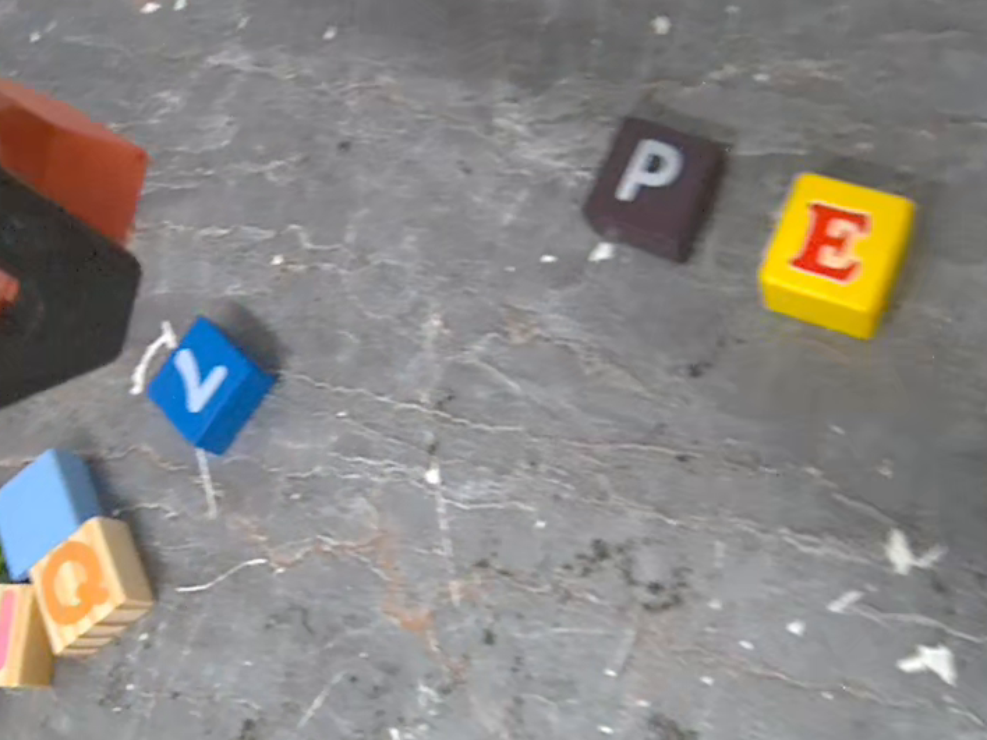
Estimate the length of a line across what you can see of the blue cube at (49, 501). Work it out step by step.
Real span: about 3.5 cm
Edge pixels: (0, 544), (87, 468)
Apparent span = sqrt((87 - 0)^2 + (544 - 468)^2) = 116 px
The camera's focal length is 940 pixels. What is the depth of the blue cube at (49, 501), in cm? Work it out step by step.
Distance = focal length * real span / apparent span = 940 * 3.5 / 116 = 28.4 cm
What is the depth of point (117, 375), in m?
0.324
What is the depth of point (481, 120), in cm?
29.7
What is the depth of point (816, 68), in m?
0.263
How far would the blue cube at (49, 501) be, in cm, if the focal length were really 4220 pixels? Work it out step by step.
Distance = focal length * real span / apparent span = 4220 * 3.5 / 116 = 127.3 cm
